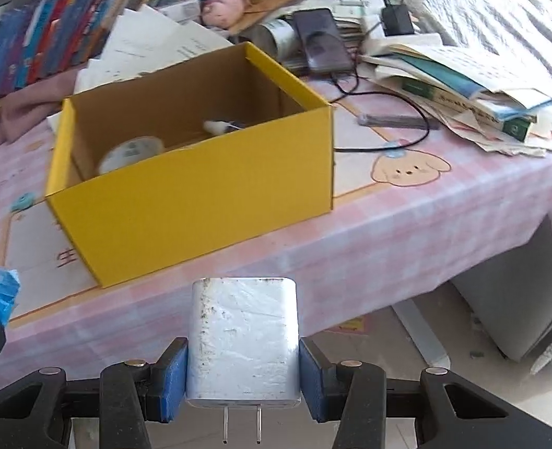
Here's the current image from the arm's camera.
Ranking the open yellow box located at (197, 198) and the white wall charger located at (242, 340) by distance from the camera, which comes out farther?
Options: the white wall charger | the open yellow box
Answer: the open yellow box
Compare the pink checked tablecloth located at (385, 240) with the phone located at (322, 39): which one is closer to the camera?
Options: the phone | the pink checked tablecloth
Answer: the pink checked tablecloth
Range to the point at (546, 284)?
Options: 135.2 centimetres | 69.9 centimetres | 36.2 centimetres
Answer: 69.9 centimetres
Less than 150 centimetres from the camera: is that where the point at (38, 104) is?
Options: No | Yes
Answer: Yes
